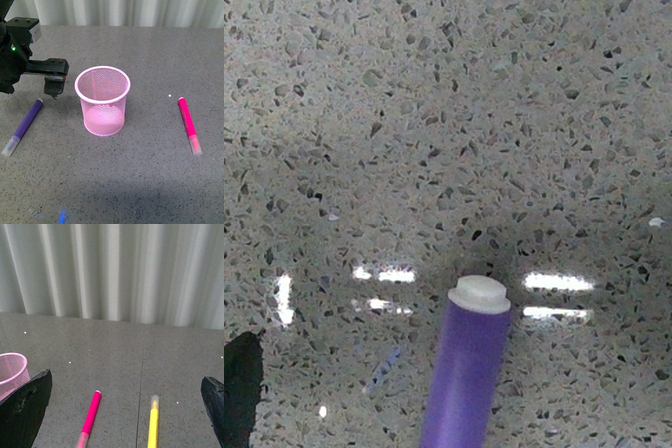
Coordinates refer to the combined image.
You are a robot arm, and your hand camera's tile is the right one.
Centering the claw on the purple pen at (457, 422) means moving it 0.2 inches left and 1.2 inches down.
